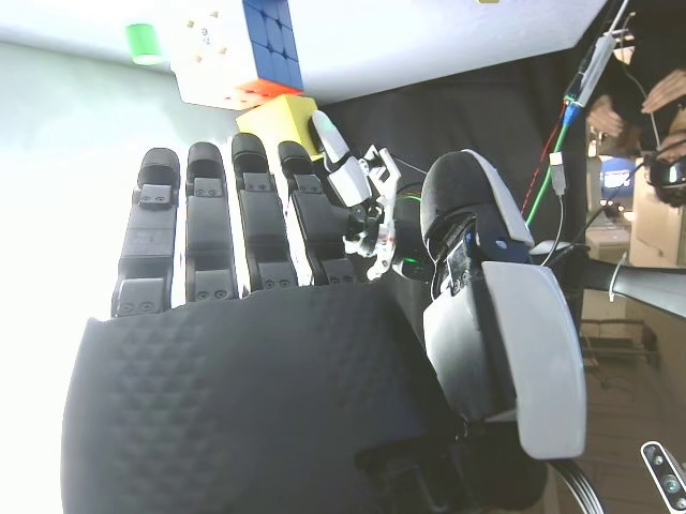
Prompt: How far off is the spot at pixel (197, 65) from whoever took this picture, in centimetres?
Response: Approximately 31.1 centimetres.

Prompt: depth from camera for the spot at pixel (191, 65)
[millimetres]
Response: Approximately 312 millimetres.

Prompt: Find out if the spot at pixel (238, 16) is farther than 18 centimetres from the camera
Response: Yes.

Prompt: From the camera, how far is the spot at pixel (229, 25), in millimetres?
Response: Approximately 294 millimetres.

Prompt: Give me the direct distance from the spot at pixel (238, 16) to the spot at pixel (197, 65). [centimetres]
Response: Approximately 5.8 centimetres.

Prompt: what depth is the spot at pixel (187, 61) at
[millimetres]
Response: Approximately 312 millimetres.

